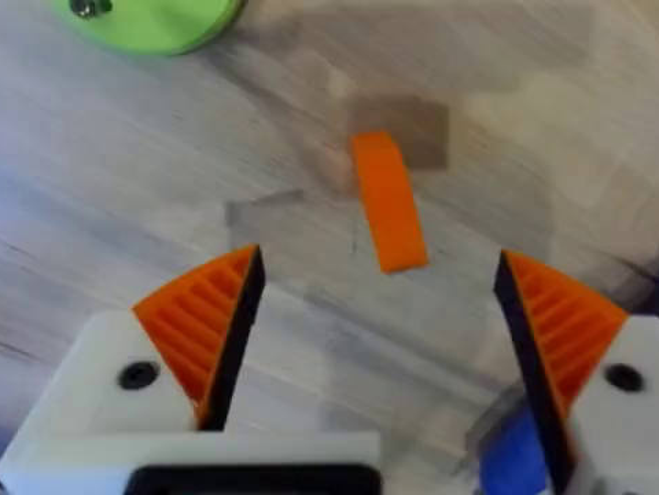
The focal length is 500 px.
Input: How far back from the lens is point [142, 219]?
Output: Somewhere near 278 mm.
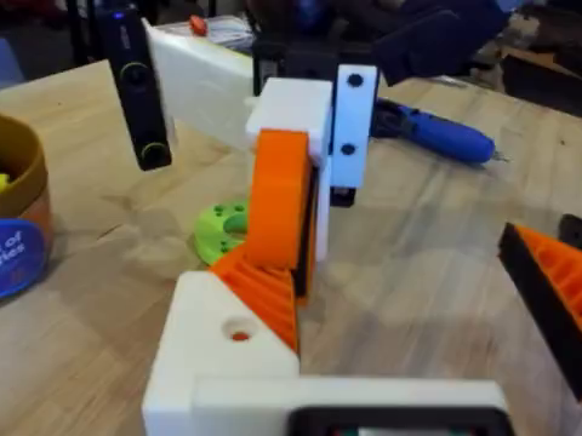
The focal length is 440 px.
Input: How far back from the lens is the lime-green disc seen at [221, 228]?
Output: Somewhere near 399 mm.
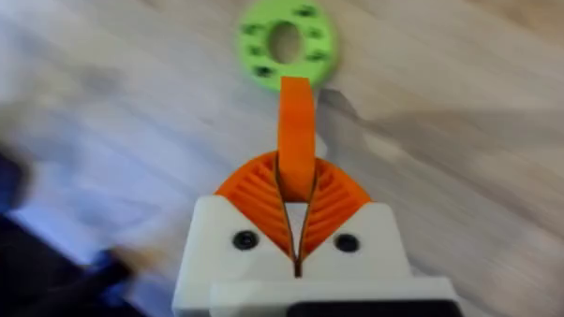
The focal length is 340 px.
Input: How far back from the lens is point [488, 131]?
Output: Somewhere near 293 mm.
